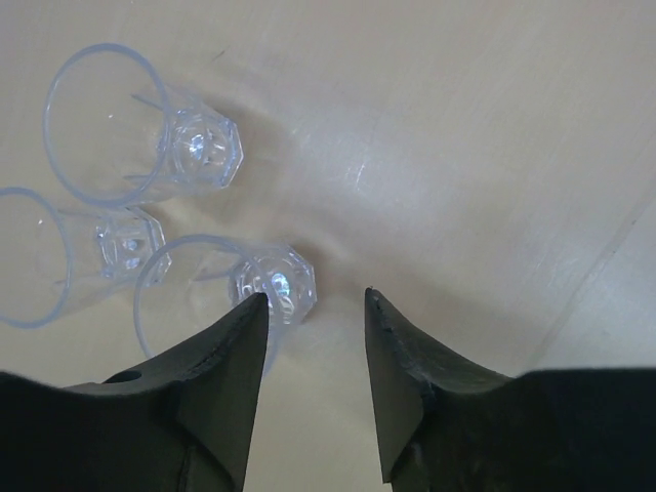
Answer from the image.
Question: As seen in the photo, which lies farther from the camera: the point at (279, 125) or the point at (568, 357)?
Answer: the point at (279, 125)

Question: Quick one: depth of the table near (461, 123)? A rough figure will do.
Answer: 184 mm

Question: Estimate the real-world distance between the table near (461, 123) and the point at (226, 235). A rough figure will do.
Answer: 134 mm

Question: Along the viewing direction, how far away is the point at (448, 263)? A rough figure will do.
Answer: 191 mm

